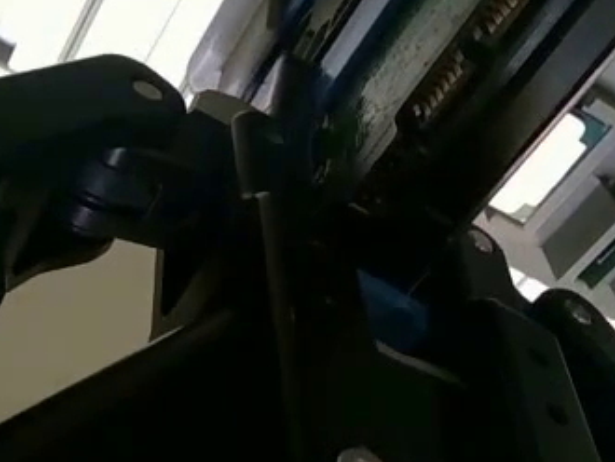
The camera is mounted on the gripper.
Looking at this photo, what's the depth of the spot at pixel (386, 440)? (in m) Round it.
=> 0.07 metres
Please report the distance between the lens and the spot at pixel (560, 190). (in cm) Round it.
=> 26 centimetres
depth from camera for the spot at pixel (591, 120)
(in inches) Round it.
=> 10 inches
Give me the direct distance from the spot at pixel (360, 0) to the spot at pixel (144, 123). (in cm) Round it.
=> 7 centimetres
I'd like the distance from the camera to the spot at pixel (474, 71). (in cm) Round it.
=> 11 centimetres
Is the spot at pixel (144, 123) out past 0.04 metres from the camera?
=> yes
